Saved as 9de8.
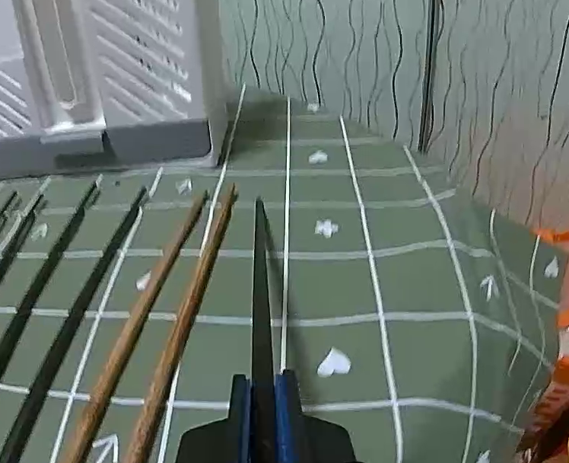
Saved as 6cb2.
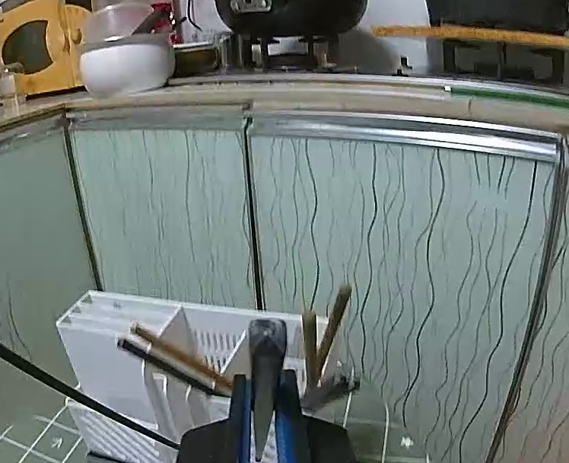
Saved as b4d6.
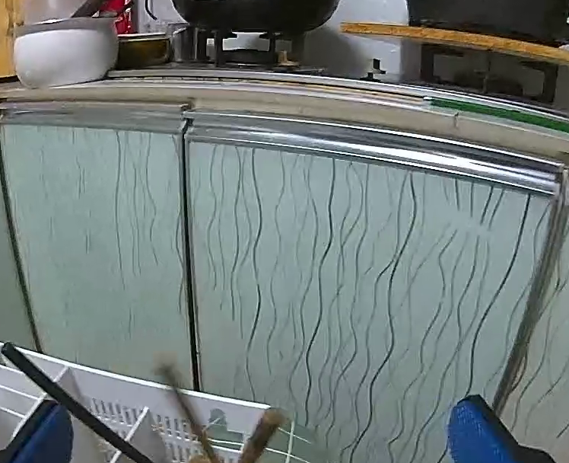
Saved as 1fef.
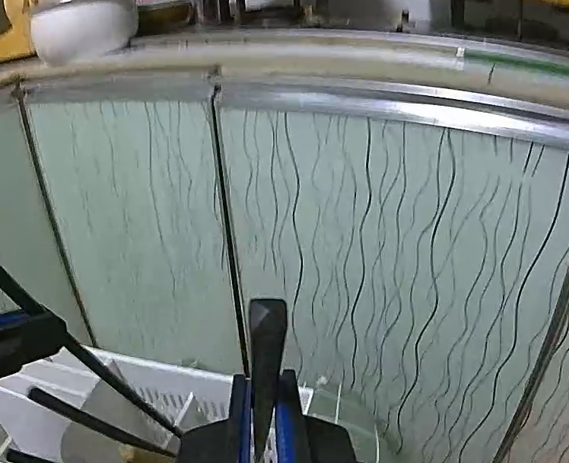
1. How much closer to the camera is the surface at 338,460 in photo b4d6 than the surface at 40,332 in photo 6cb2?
25.5 centimeters.
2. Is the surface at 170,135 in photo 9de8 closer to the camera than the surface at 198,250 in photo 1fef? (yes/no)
Yes.
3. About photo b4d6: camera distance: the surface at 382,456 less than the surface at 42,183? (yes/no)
Yes.
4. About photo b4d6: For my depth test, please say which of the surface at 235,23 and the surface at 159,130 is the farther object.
The surface at 235,23.
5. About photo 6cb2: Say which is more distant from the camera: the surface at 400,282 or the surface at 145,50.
The surface at 145,50.
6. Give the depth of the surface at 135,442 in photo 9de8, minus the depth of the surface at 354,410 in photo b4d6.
-44.0 centimeters.
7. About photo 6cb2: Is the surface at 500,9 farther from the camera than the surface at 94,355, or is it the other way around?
The surface at 500,9.
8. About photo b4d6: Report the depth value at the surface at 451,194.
46.7 centimeters.
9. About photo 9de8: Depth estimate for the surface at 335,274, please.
25.4 centimeters.
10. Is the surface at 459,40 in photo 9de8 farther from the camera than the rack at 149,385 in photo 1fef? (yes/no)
Yes.
